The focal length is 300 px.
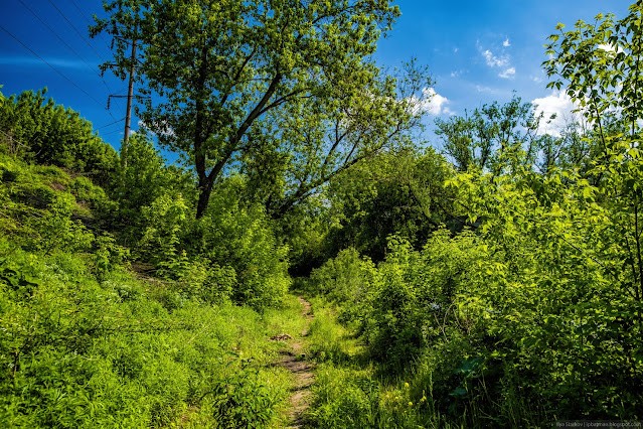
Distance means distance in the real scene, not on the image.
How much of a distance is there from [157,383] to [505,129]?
106ft

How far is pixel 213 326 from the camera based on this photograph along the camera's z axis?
7.24m

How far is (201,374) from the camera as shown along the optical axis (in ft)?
17.0

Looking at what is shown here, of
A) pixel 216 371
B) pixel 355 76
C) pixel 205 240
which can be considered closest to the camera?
pixel 216 371

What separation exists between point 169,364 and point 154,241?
6705mm

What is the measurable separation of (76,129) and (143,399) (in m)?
29.5

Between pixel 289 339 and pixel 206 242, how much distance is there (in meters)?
5.24

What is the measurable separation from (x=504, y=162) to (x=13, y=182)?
11.5 metres

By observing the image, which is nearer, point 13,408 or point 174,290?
point 13,408

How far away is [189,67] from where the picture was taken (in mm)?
13070

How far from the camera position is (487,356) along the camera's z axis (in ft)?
12.5

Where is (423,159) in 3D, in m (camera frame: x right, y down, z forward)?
(7.85, -4.24, 22.97)

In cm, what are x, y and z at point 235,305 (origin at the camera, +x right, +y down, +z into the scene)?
(-316, 337, 1098)

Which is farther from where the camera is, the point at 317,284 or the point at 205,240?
the point at 317,284

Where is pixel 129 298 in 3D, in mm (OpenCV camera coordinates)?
(-4256, 1861, 6582)

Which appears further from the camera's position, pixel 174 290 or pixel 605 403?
pixel 174 290

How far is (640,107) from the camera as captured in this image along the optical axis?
2936mm

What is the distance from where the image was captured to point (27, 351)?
3.23 meters

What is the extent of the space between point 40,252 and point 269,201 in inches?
558

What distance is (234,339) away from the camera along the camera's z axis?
763 centimetres

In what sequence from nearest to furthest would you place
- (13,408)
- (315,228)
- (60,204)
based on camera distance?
1. (13,408)
2. (60,204)
3. (315,228)

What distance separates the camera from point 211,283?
10.2 meters

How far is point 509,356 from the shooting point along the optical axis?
4090mm
